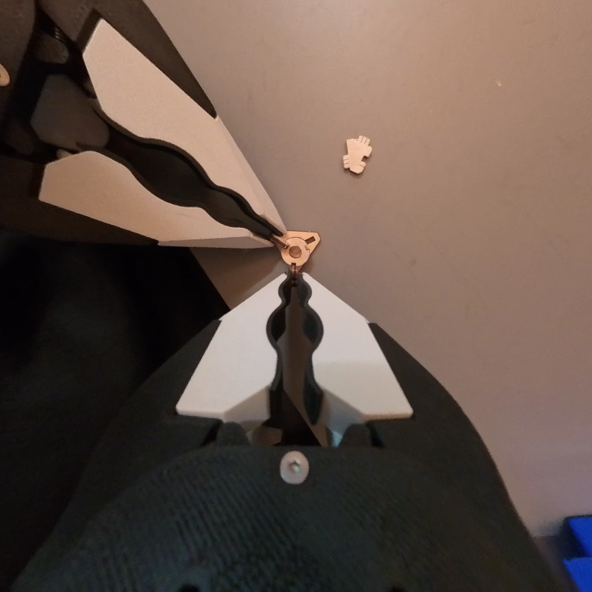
What distance separates point (72, 278) from the camera? (in centimetres)
I'd say 15.7 cm.

Between point (39, 26) and point (435, 229), which is nearer the lens?
That would be point (39, 26).

Where along the depth axis is point (15, 471), counting from the camera? (in centimetres)
Somewhere near 11.7 cm.

Estimate the camera's range to point (364, 236). (in centimetres)
Point (364, 236) sits about 15.0 cm away.

